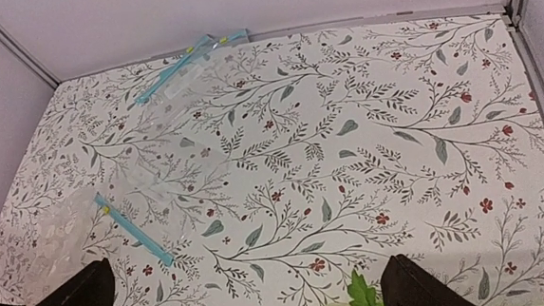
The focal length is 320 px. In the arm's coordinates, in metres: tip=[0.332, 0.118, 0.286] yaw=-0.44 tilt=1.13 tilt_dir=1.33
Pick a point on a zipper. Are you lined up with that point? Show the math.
Zipper: pixel (132, 232)
Where the gripper would land, going straight down: (339, 302)
Gap right in the picture ≈ -0.313 m
Gap up in the picture ≈ 0.125 m
Picture right, in the arm's axes = (cos(yaw), sin(yaw)) = (cos(-0.44), sin(-0.44)) = (0.905, -0.426)
Picture up, in the arm's axes = (-sin(yaw), cos(yaw)) = (0.426, 0.905)
Move = gap right × picture right + gap up × picture up = -0.313 × (0.905, -0.426) + 0.125 × (0.426, 0.905) = (-0.230, 0.246) m
Goal = tip + move = (0.332, 0.118) + (-0.230, 0.246) = (0.102, 0.364) m
Distance to move = √((-0.230)² + 0.246²) = 0.337 m
Lined up (within 0.02 m)? 0.337 ≥ 0.02, so no
